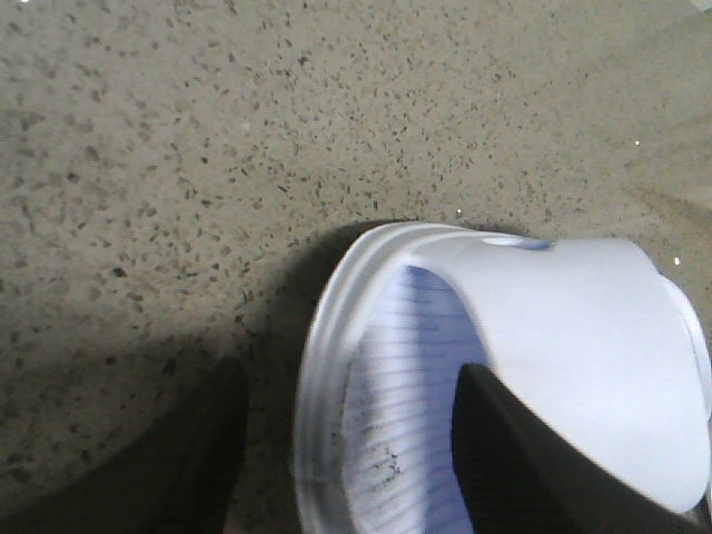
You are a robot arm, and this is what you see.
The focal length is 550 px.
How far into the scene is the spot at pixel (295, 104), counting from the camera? approx. 6.7 in
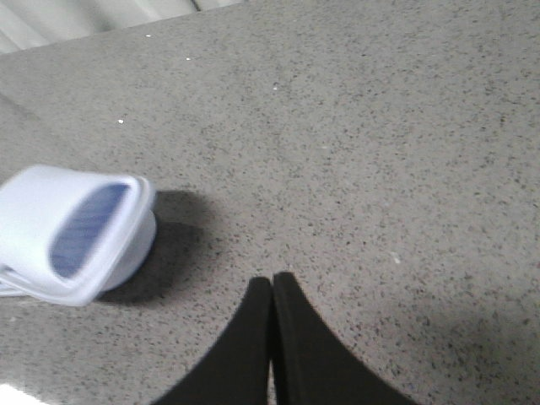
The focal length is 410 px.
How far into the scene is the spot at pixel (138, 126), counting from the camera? approx. 17.1 in
